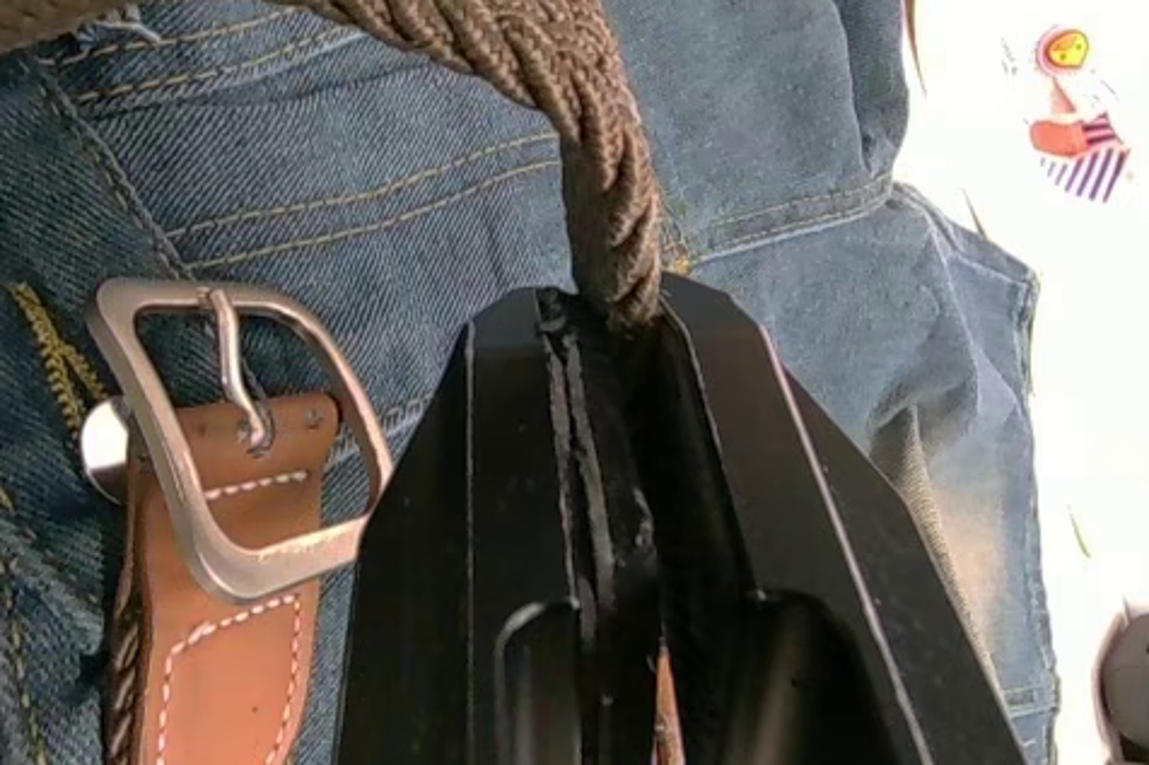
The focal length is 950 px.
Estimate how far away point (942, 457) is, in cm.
35.4
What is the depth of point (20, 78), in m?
0.12
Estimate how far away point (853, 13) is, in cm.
33.0
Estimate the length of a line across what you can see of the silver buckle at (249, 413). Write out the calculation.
Actual size ≈ 4.3 cm
Opposite edges: (196, 283), (316, 576)
Size in the image = sqrt((316 - 196)^2 + (576 - 283)^2) = 317 px
